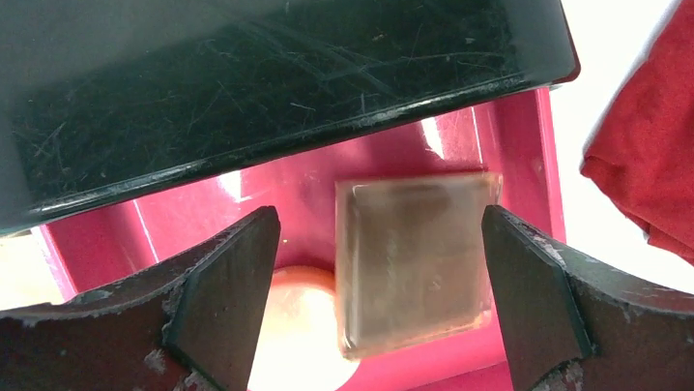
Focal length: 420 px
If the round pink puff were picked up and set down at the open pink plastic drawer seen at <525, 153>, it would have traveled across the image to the right.
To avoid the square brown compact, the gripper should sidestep left.
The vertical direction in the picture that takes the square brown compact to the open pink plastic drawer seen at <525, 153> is up.
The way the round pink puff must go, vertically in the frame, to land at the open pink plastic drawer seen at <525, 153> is up.
